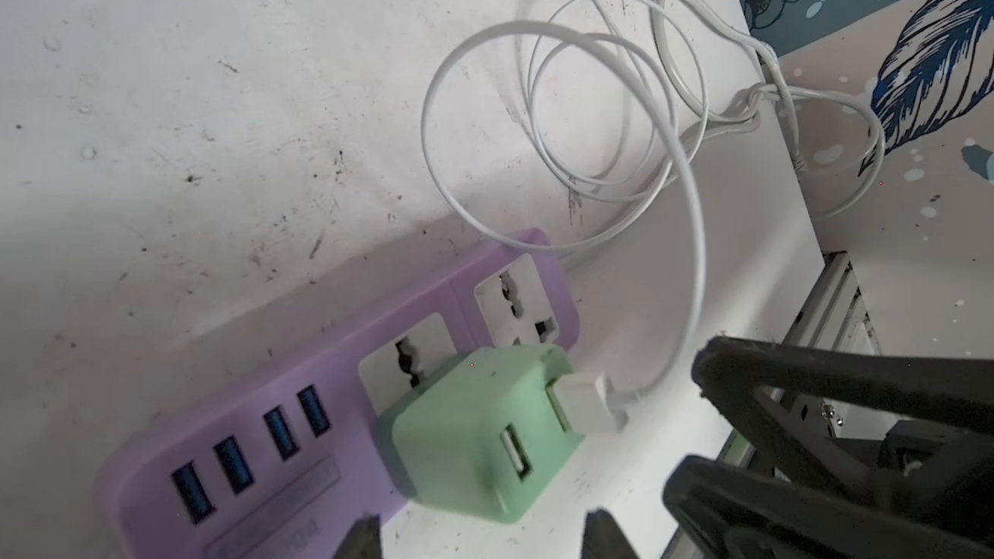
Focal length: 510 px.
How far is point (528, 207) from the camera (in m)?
0.249
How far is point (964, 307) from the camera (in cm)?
51.9
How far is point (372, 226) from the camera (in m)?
0.192
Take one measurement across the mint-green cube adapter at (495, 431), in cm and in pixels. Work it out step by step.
Physical size ≈ 4.6 cm
Endpoints: (412, 497), (547, 391)
Apparent size = √((547 - 412)² + (497 - 391)²) = 172 px
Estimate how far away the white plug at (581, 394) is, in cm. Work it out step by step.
Physical size ≈ 1.5 cm
Endpoints: (572, 374), (600, 432)
Apparent size = √((600 - 572)² + (432 - 374)²) = 64 px
Distance from the camera = focal length · physical size / apparent size = 510 · 1.5 / 64 = 12.0 cm
